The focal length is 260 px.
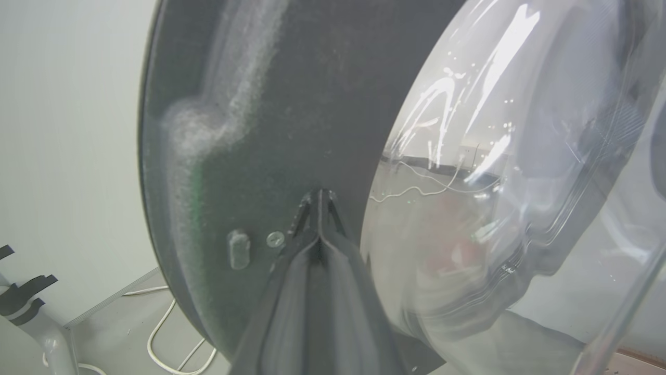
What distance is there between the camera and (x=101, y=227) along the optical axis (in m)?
0.671

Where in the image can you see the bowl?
(494,183)

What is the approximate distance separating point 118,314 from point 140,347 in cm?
17.8

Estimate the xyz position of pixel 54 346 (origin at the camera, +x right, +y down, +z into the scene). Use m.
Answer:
(-0.707, 0.429, 0.598)

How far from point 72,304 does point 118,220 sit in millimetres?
276

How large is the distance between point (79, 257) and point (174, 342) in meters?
0.342

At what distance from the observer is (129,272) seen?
2.483 ft

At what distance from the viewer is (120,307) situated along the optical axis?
2.543 ft

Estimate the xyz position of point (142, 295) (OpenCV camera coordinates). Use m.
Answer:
(-0.617, 0.381, 0.815)

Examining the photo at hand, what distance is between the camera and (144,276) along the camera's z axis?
31.50 inches

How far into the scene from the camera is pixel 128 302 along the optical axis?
788mm

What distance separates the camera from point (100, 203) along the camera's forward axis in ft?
2.129

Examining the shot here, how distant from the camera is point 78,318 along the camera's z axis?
2.328ft

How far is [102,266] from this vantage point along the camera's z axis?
0.701 meters

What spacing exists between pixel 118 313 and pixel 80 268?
0.197 m
